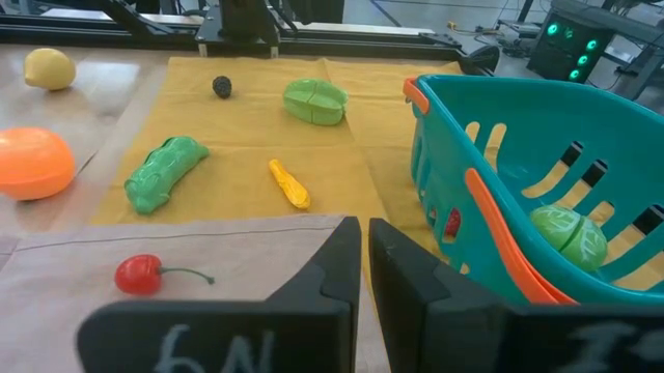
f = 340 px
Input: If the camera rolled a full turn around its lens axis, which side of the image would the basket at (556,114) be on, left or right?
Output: Right
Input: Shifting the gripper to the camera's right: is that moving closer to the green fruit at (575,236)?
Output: Yes
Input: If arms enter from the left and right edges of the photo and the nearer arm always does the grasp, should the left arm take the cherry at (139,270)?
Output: Yes
